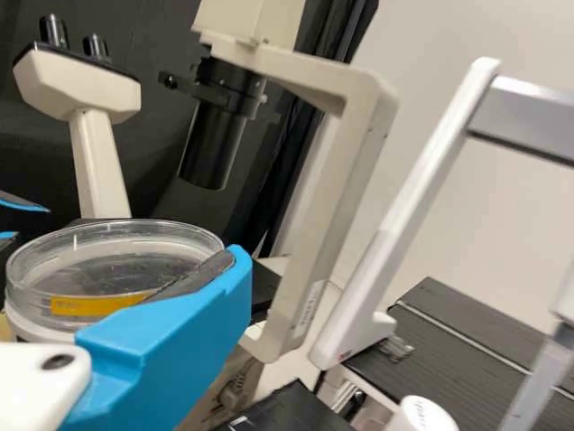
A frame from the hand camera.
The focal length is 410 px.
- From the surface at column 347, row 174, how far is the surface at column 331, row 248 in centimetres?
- That's roughly 6.5 cm.
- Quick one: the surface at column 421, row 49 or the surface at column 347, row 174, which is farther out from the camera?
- The surface at column 421, row 49 is deeper.
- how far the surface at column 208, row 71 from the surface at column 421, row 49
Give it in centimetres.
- The distance is about 82.1 cm.
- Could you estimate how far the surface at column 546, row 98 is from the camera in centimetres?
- About 32.4 cm.
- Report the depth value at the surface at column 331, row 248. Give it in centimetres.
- It's 32.8 cm away.
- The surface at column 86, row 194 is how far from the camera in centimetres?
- Close to 35.4 cm.
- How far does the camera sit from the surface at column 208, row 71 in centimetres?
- Maybe 35.4 cm.
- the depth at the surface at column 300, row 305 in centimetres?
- The camera is 32.6 cm from the surface at column 300, row 305.
